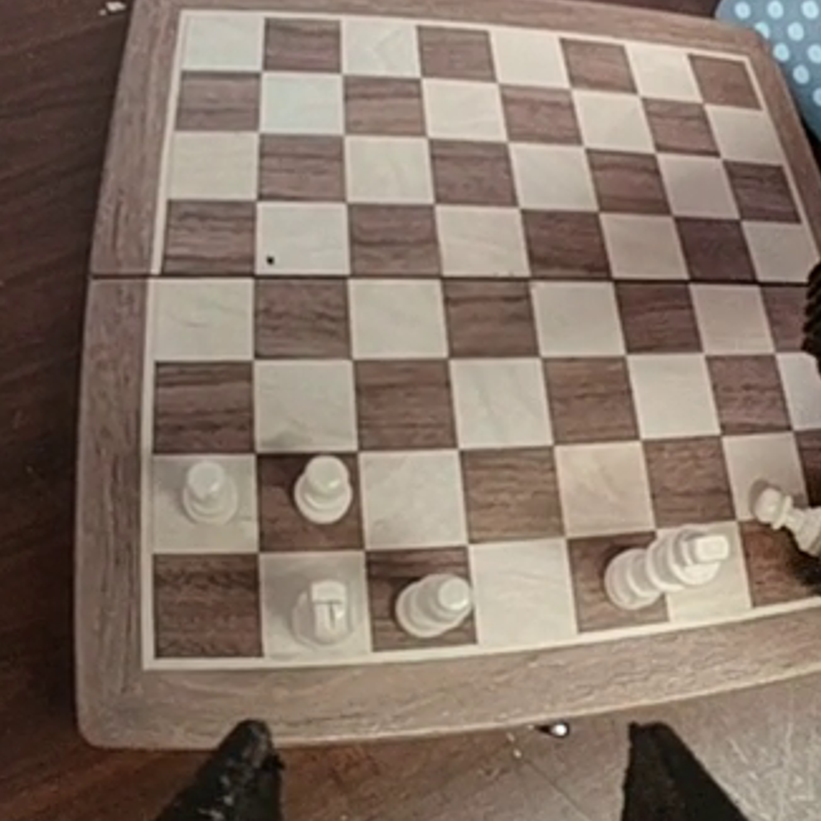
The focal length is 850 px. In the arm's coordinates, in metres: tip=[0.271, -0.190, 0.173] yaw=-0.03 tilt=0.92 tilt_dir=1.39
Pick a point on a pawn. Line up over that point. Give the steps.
Pawn: pixel (789, 512)
Spot straight below the gripper: (358, 746)
Gap right in the image ≈ 0.140 m
Gap up in the image ≈ 0.072 m
Image right, in the arm's axes = (cos(yaw), sin(yaw)) = (cos(-0.03), sin(-0.03)) = (1.000, -0.030)
Image up, in the arm's axes = (-sin(yaw), cos(yaw)) = (0.030, 1.000)
Move = gap right · image right + gap up · image up = 0.140 · (1.000, -0.030) + 0.072 · (0.030, 1.000) = (0.142, 0.068) m
New position = tip + move = (0.271, -0.190) + (0.142, 0.068) = (0.413, -0.122) m
Distance to move = √(0.142² + 0.068²) = 0.157 m
Lined up to begin with (within 0.02 m)? 0.157 ≥ 0.02, so no
